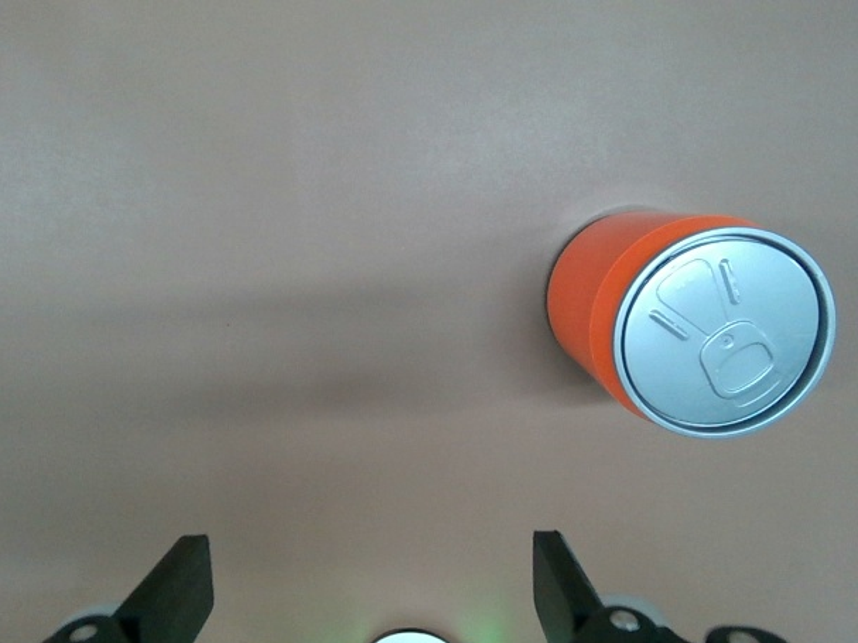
<question>Operator question: how far should I jog the arm left/right and up/down to center on the can at (698,317)?</question>
<answer>Right: 0.229 m / up: 0.049 m</answer>
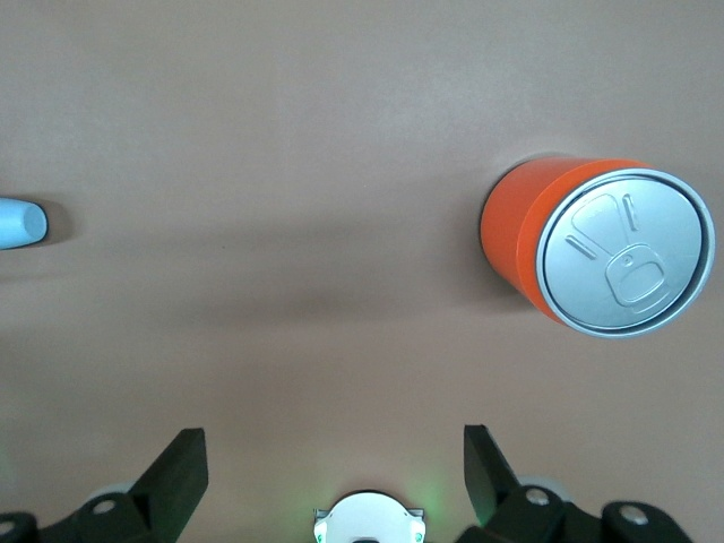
<question>Operator question: how far should I jog the arm left/right and up/down to center on the can at (602,240)?</question>
<answer>Right: 0.232 m / up: 0.062 m</answer>
